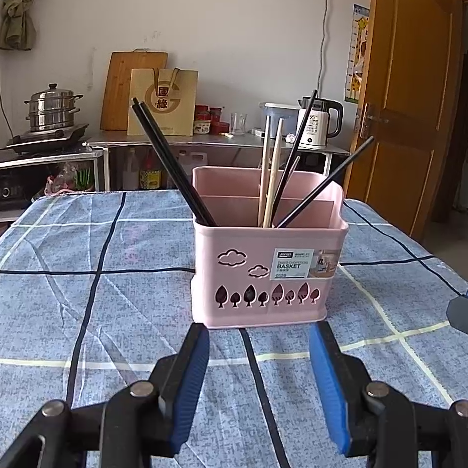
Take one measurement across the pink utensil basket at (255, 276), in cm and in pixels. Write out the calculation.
Real span ≈ 13.7 cm
Edge pixels: (195, 247), (341, 249)
Span in pixels = √((341 − 195)² + (249 − 247)²) = 146 px
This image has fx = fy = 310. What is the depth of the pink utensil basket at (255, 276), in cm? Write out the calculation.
Distance from the camera = focal length × real span ÷ span in pixels = 310 × 13.7 ÷ 146 = 29.1 cm
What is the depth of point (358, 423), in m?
0.068
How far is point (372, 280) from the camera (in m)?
0.407
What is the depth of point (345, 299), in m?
0.360
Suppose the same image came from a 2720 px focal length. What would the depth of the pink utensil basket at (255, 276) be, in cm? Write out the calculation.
Distance from the camera = focal length × real span ÷ span in pixels = 2720 × 13.7 ÷ 146 = 255.2 cm
